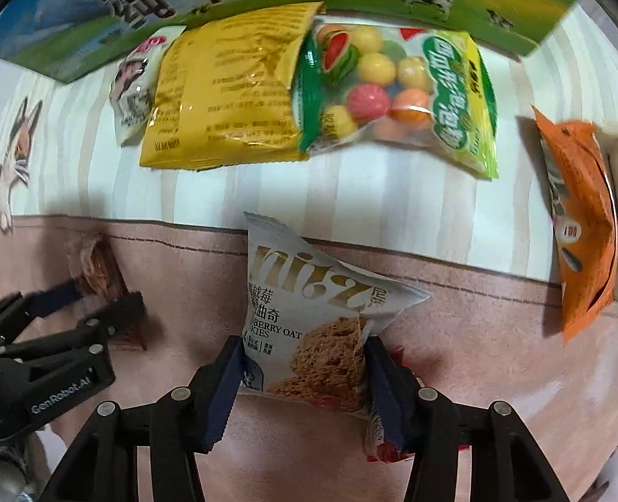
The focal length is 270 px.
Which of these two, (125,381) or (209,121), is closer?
(209,121)

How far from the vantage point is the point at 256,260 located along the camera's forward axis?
0.110m

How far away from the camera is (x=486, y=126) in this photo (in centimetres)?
8.9

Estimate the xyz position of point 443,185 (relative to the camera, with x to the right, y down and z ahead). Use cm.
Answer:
(6.2, -3.1, 10.9)

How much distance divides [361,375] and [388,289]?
0.038m

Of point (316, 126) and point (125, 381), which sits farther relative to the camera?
point (125, 381)

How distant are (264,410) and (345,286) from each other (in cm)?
8.5

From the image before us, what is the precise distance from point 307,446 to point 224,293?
0.101 metres

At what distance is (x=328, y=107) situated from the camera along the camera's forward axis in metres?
0.092

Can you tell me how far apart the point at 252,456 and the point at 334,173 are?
6.70 inches

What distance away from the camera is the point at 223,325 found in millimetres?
125

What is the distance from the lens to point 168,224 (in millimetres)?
124

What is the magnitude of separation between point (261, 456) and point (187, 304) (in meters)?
0.107

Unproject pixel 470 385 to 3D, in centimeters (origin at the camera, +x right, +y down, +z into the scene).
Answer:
(8.9, 7.0, 11.0)

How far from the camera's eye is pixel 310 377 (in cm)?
10.3

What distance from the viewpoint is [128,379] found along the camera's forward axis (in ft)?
0.460

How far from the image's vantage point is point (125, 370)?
0.141m

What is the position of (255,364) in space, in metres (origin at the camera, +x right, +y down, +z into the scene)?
(-0.024, 0.050, 0.109)

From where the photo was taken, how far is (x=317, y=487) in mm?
124

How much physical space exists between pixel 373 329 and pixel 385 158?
0.074 meters
